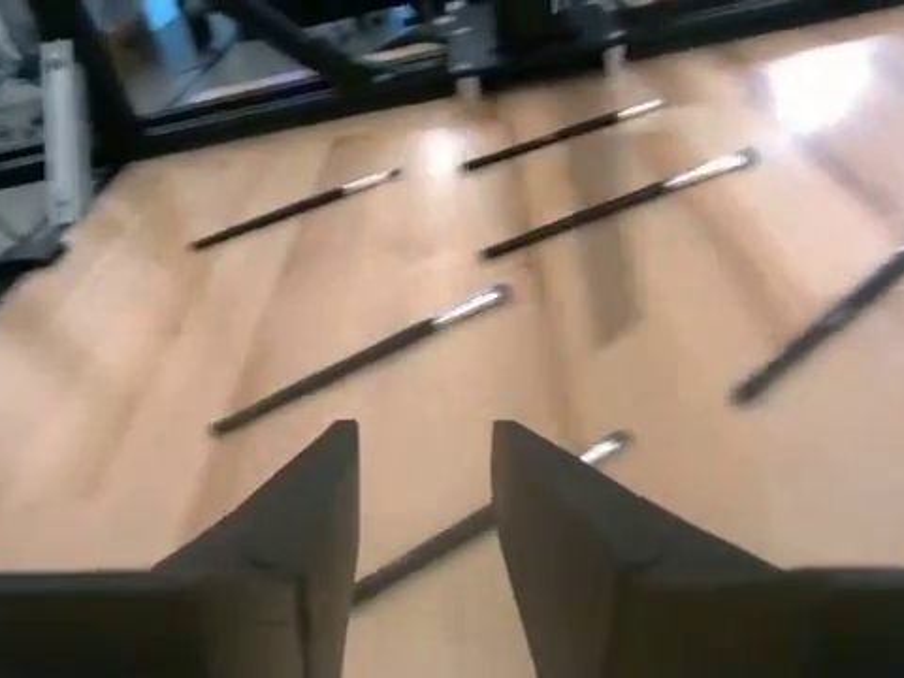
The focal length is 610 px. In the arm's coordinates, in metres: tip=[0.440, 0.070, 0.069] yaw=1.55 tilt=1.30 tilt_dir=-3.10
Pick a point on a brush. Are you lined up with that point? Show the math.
Brush: at (456, 535)
Going straight down, the gripper lands at: (481, 662)
Gap right in the image ≈ -0.003 m
Gap up in the image ≈ 0.038 m
Image right, in the arm's axes = (cos(yaw), sin(yaw)) = (cos(1.55), sin(1.55)) = (0.021, 1.000)
Image up, in the arm's axes = (-sin(yaw), cos(yaw)) = (-1.000, 0.021)
Move = gap right × image right + gap up × image up = -0.003 × (0.021, 1.000) + 0.038 × (-1.000, 0.021) = (-0.038, -0.002) m
Target = tip + move = (0.440, 0.070) + (-0.038, -0.002) = (0.402, 0.068) m
Distance to move = √((-0.038)² + (-0.002)²) = 0.038 m
Lined up (within 0.02 m)? 0.038 ≥ 0.02, so no
